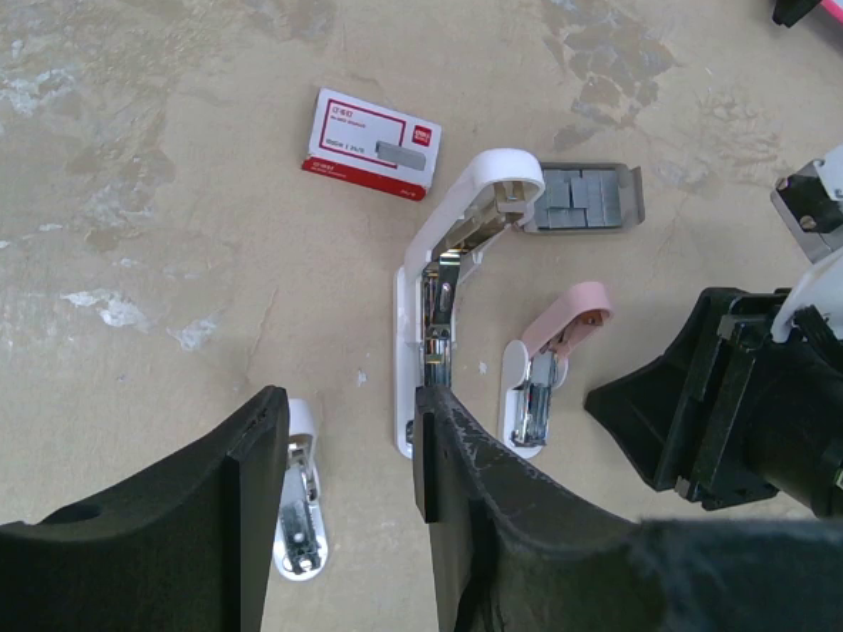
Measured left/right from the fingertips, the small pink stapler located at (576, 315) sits 9.7 centimetres to the right.
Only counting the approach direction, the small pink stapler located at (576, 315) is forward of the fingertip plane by 11.0 centimetres.
